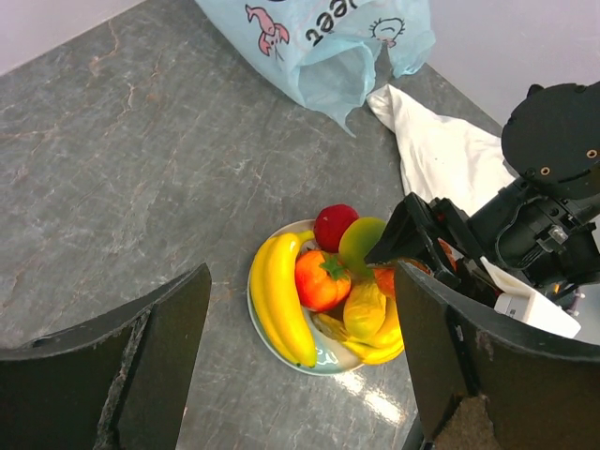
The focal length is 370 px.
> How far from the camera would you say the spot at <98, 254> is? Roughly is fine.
Roughly 17 in.
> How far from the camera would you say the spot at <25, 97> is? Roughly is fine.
Roughly 18 in.
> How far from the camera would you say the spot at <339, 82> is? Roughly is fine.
Roughly 23 in.
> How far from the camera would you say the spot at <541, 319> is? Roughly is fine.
Roughly 9 in.
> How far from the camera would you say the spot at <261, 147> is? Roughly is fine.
Roughly 22 in.
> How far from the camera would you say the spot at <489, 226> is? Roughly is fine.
Roughly 11 in.
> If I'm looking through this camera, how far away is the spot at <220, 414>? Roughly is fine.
Roughly 16 in.
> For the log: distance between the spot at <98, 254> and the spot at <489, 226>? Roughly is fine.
Roughly 16 in.
